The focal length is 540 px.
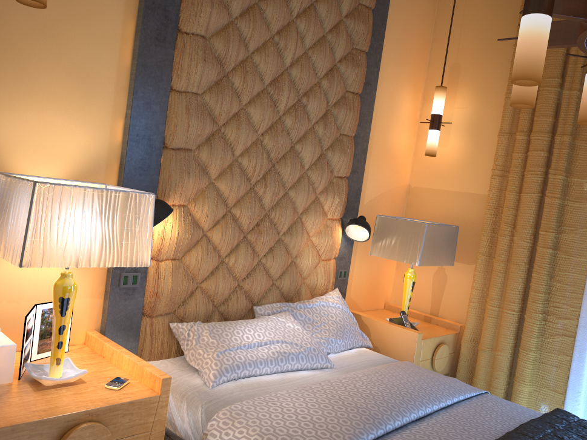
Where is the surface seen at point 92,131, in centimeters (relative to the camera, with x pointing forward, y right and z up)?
(253, -94, 42)

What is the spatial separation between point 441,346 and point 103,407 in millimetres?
2521

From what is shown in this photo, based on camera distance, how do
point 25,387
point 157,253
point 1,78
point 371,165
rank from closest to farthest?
point 25,387, point 1,78, point 157,253, point 371,165

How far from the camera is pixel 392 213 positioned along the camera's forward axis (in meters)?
4.40

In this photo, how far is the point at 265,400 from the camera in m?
2.41

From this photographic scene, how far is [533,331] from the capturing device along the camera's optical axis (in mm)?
3524

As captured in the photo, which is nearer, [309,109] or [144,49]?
[144,49]

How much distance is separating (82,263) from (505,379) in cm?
294

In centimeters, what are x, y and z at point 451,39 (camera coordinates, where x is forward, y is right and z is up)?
(431, 127, 144)

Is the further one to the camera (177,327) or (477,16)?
(477,16)

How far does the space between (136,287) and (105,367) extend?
480mm

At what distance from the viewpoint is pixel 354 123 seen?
372 centimetres

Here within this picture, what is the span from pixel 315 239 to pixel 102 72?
5.68 feet

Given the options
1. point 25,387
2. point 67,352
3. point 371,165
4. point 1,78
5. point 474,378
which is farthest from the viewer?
point 371,165

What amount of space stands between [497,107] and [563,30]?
7.22 feet

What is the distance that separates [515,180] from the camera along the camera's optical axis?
3.67m

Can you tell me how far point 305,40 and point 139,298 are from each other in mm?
1820

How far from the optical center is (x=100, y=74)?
2.51m

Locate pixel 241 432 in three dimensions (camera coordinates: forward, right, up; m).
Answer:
(2.17, -0.21, -0.86)

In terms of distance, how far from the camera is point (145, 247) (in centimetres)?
215

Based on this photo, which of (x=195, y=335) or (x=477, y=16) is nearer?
(x=195, y=335)

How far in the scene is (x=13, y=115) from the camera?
2.28m

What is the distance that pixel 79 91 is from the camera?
96.7 inches
